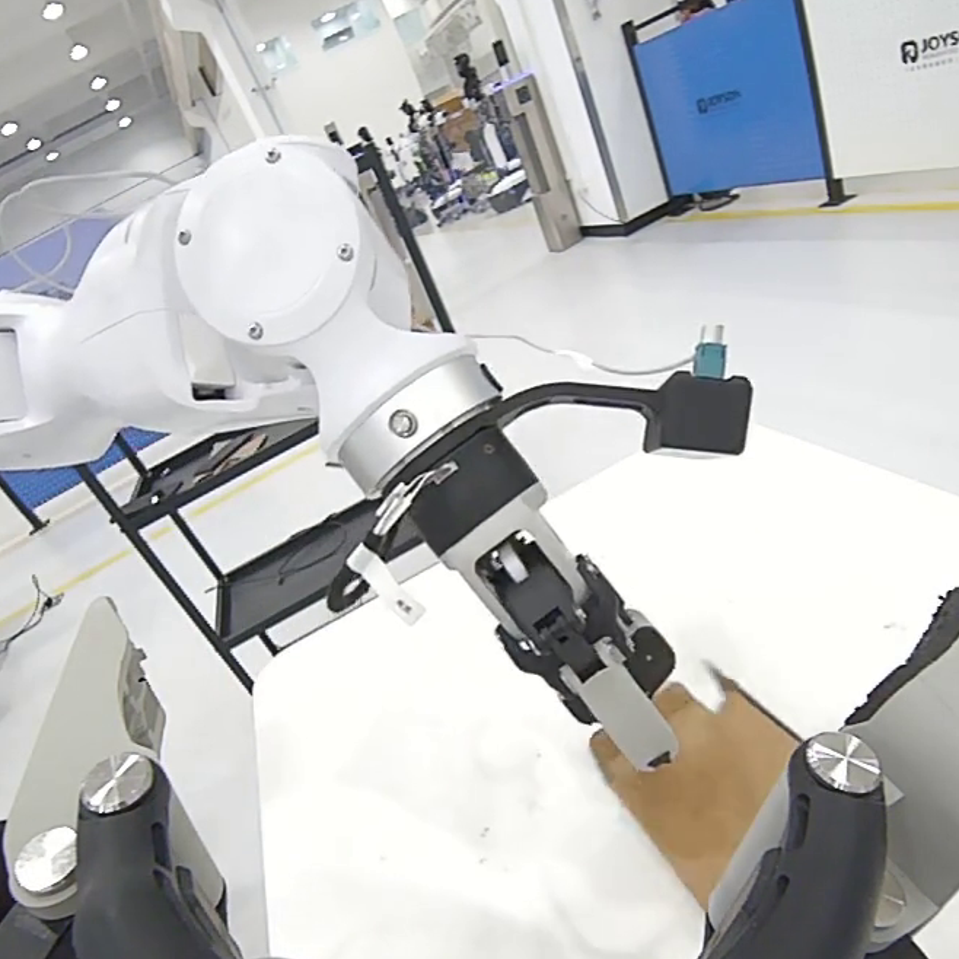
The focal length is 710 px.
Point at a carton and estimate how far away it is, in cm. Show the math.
Location: (726, 790)
Edge pixels: (640, 826), (778, 723)
Size in pixels = √((778 − 640)² + (826 − 723)²) = 172 px
True size ≈ 10.7 cm
Distance = focal length × true size ÷ size in pixels = 710 × 10.7 ÷ 172 = 44.2 cm
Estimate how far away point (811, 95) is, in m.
3.223
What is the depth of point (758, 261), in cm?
323.7
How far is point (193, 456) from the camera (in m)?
1.622
